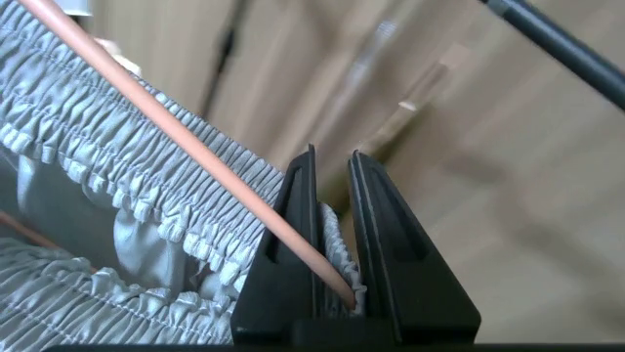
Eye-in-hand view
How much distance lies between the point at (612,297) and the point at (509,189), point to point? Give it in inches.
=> 10.0 in
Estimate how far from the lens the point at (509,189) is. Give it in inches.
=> 22.5 in
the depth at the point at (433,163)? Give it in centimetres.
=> 63.7 cm
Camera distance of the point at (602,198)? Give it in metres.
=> 0.491 m
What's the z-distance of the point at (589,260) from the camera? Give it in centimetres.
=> 54.4 cm
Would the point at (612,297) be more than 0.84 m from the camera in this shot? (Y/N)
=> N
